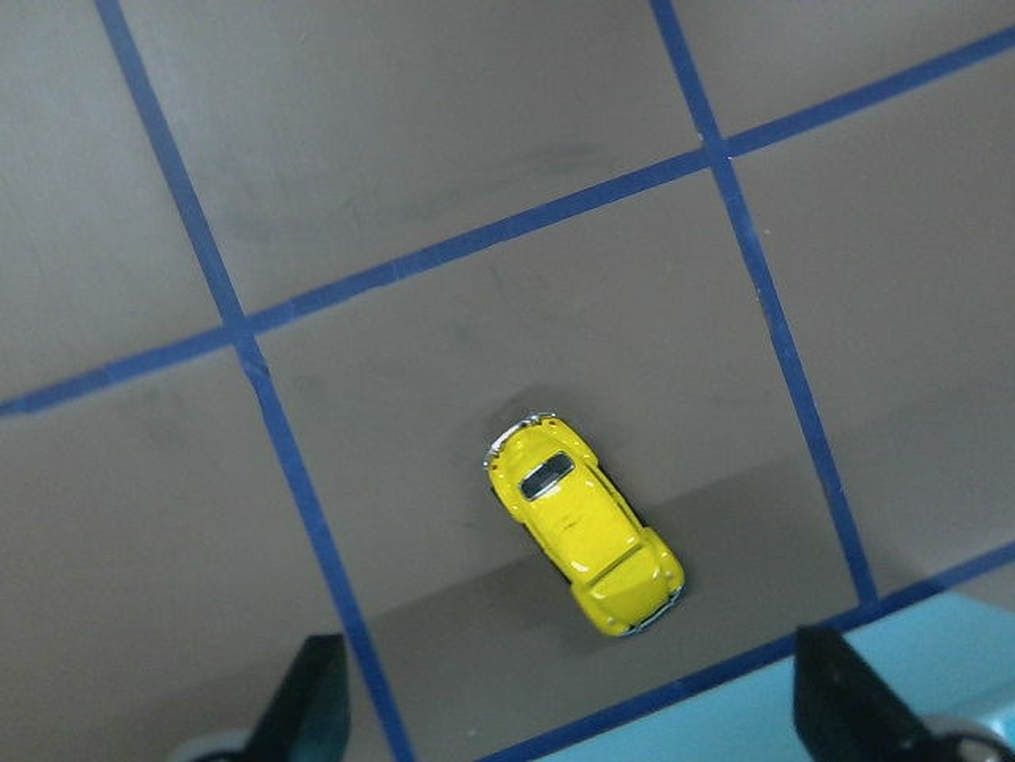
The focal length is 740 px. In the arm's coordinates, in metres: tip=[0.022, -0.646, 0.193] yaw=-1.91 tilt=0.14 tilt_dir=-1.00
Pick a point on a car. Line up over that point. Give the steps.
Car: at (625, 578)
Where the gripper would land: (505, 508)
Offset right in the picture: about 0.052 m
Offset up in the picture: about -0.031 m
Picture right, in the arm's axes = (cos(yaw), sin(yaw)) = (cos(-1.91), sin(-1.91)) = (-0.333, -0.943)
Picture up, in the arm's axes = (-sin(yaw), cos(yaw)) = (0.943, -0.333)
Move = offset right * picture right + offset up * picture up = 0.052 * (-0.333, -0.943) + (-0.031) * (0.943, -0.333) = (-0.047, -0.039) m
Goal = tip + move = (0.022, -0.646) + (-0.047, -0.039) = (-0.025, -0.685) m
Distance to move = sqrt((-0.047)^2 + (-0.039)^2) = 0.061 m
Lined up before the move (within 0.02 m)? 0.061 >= 0.02, so no
